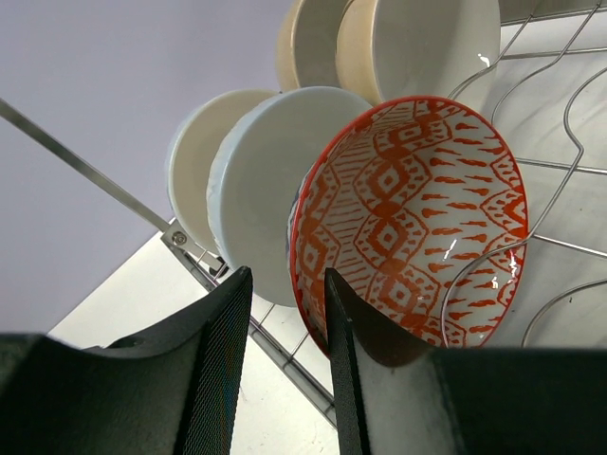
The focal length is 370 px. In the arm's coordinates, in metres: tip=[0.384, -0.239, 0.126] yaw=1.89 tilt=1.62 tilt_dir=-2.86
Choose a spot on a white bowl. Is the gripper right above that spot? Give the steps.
White bowl: pixel (201, 133)
Spot straight below the gripper: (400, 369)
Gap right in the picture: about -0.055 m
Gap up in the picture: about 0.117 m
Picture right, in the arm's axes = (cos(yaw), sin(yaw)) = (cos(1.89), sin(1.89)) = (-0.314, 0.949)
Picture up, in the arm's axes = (-sin(yaw), cos(yaw)) = (-0.949, -0.314)
Move = gap right * picture right + gap up * picture up = -0.055 * (-0.314, 0.949) + 0.117 * (-0.949, -0.314) = (-0.094, -0.089) m
Goal = tip + move = (0.384, -0.239) + (-0.094, -0.089) = (0.290, -0.328) m
Distance to move = sqrt((-0.094)^2 + (-0.089)^2) = 0.129 m
Lined up (within 0.02 m)? 0.129 >= 0.02, so no
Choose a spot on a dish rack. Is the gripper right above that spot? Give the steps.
Dish rack: pixel (557, 174)
Spot straight below the gripper: (400, 369)
Gap right in the picture: about 0.122 m
Gap up in the picture: about 0.093 m
Picture right, in the arm's axes = (cos(yaw), sin(yaw)) = (cos(1.89), sin(1.89)) = (-0.314, 0.949)
Picture up, in the arm's axes = (-sin(yaw), cos(yaw)) = (-0.949, -0.314)
Move = gap right * picture right + gap up * picture up = 0.122 * (-0.314, 0.949) + 0.093 * (-0.949, -0.314) = (-0.127, 0.087) m
Goal = tip + move = (0.384, -0.239) + (-0.127, 0.087) = (0.257, -0.152) m
Distance to move = sqrt((-0.127)^2 + 0.087^2) = 0.154 m
Lined up (within 0.02 m)? 0.154 >= 0.02, so no
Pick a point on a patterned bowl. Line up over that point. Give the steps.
Patterned bowl: pixel (413, 191)
Spot straight below the gripper: (400, 369)
Gap right in the picture: about 0.049 m
Gap up in the picture: about 0.059 m
Picture right, in the arm's axes = (cos(yaw), sin(yaw)) = (cos(1.89), sin(1.89)) = (-0.314, 0.949)
Picture up, in the arm's axes = (-sin(yaw), cos(yaw)) = (-0.949, -0.314)
Move = gap right * picture right + gap up * picture up = 0.049 * (-0.314, 0.949) + 0.059 * (-0.949, -0.314) = (-0.071, 0.028) m
Goal = tip + move = (0.384, -0.239) + (-0.071, 0.028) = (0.313, -0.211) m
Distance to move = sqrt((-0.071)^2 + 0.028^2) = 0.076 m
Lined up already (within 0.02 m)? 0.076 >= 0.02, so no
